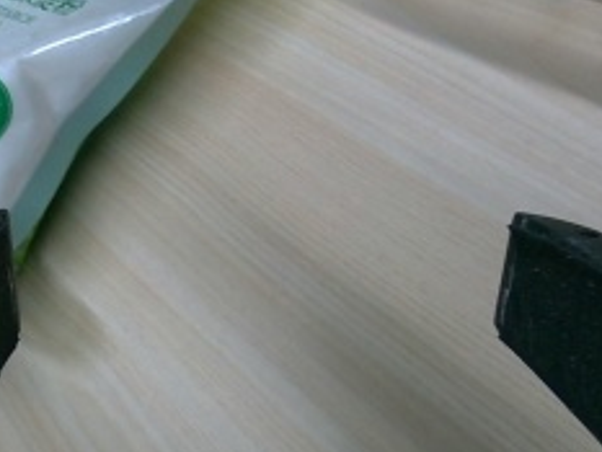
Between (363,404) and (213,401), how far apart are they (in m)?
0.044

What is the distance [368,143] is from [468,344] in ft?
0.220

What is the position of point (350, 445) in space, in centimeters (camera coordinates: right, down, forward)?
(1.3, 5.9, 15.9)

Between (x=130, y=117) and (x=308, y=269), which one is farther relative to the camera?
(x=130, y=117)

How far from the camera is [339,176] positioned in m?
0.183

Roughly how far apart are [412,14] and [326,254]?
8.8 centimetres

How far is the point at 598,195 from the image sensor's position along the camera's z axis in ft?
0.545

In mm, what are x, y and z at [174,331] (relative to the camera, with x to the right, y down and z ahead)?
(-41, 34, 179)

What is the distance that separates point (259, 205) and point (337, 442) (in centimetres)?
7.5

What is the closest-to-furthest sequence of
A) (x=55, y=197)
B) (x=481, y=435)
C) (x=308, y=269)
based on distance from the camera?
(x=481, y=435) < (x=308, y=269) < (x=55, y=197)

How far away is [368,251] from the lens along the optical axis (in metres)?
0.174

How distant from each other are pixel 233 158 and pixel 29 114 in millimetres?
69

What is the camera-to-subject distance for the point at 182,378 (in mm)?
174

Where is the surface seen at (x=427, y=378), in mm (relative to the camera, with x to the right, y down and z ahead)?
(33, 41, 160)

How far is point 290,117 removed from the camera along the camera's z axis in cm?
19.3

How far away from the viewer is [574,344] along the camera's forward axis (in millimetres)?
89

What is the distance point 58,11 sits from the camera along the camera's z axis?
184mm

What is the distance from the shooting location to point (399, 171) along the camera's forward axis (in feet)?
0.589

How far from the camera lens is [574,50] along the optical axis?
7.09 inches

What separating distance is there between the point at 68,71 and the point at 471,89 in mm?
127

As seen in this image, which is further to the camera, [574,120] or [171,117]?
[171,117]

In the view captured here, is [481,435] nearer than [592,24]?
Yes

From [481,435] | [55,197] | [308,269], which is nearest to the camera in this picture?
[481,435]
